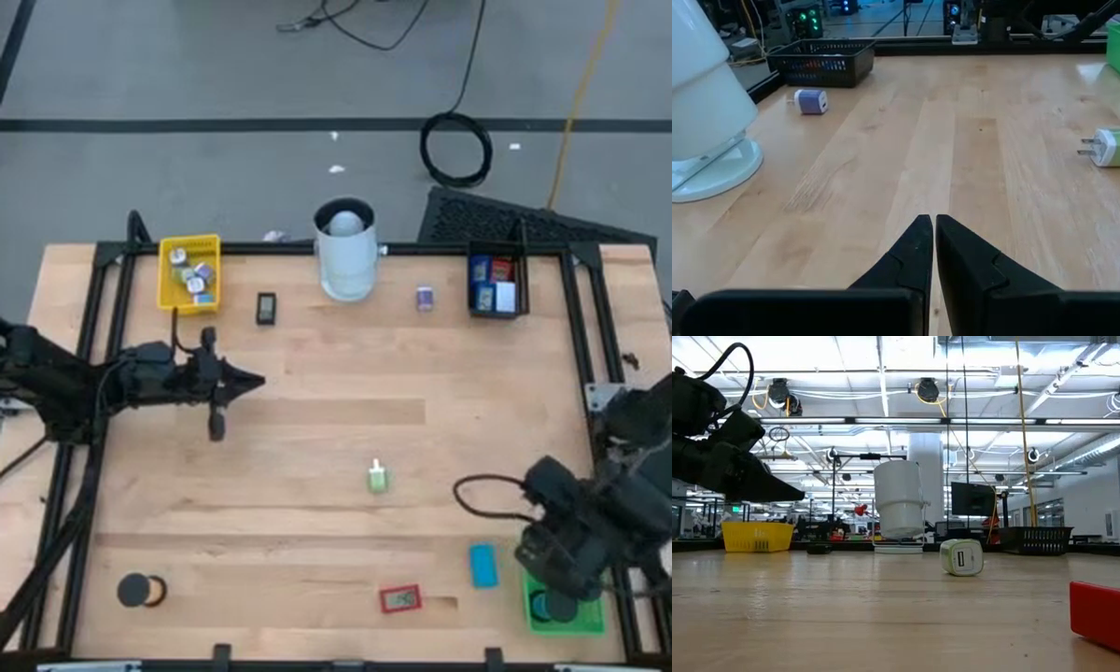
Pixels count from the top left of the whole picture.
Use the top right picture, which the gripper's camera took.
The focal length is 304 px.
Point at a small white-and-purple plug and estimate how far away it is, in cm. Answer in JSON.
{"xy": [811, 101], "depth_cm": 39.1}
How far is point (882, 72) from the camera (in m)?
0.53
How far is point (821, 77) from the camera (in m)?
0.48
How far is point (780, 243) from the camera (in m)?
0.22
